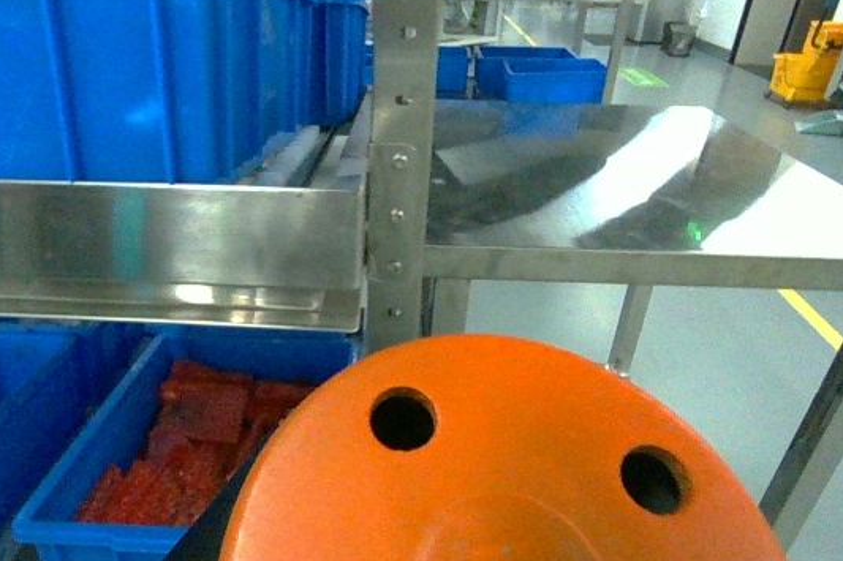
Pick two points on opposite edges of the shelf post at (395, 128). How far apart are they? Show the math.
Real size ≈ 4.9 cm
Opposite edges: (370, 128), (432, 130)
Apparent size = √((432 - 370)² + (130 - 128)²) = 62 px
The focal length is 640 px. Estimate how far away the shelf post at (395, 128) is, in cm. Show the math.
Depth = focal length · real size / apparent size = 640 · 4.9 / 62 = 50.6 cm
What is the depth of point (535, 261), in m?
0.646
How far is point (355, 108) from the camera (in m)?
0.925
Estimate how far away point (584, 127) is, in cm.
103.1
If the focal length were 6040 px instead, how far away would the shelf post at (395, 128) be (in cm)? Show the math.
Depth = focal length · real size / apparent size = 6040 · 4.9 / 62 = 477.4 cm
